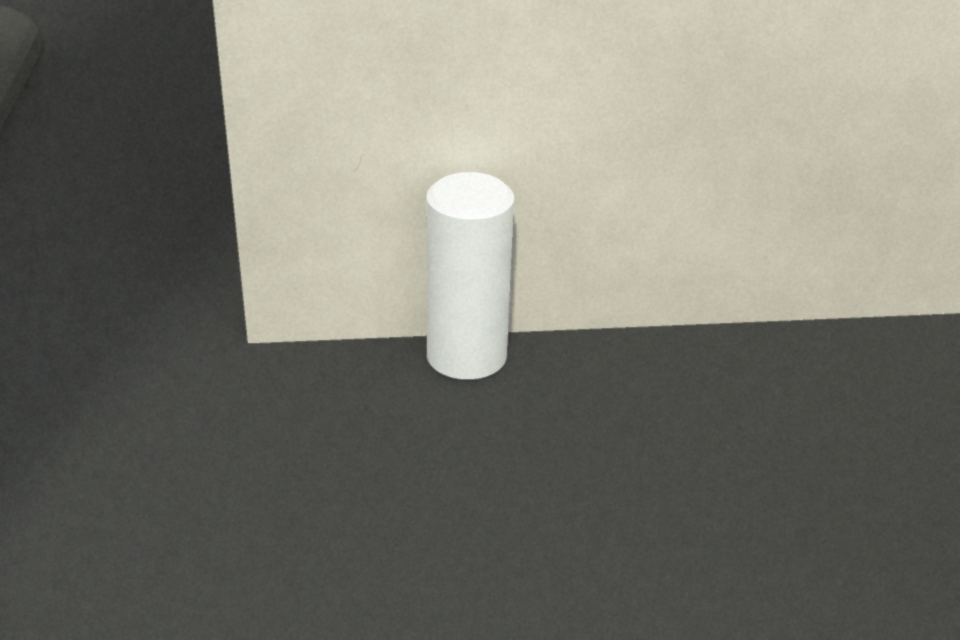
> I'd like to know the width of the cylinder at <468, 274>. I need it in centimetres. Digits only.
1.7
> how long the cylinder at <468, 274> is in centimetres? Digits only.
4.6
